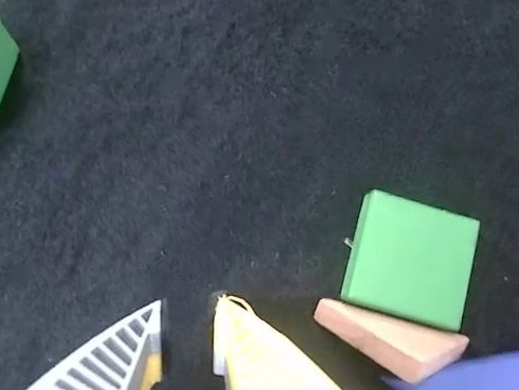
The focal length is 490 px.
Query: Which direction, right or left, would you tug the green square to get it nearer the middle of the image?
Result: Left
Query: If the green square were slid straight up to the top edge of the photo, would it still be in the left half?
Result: No
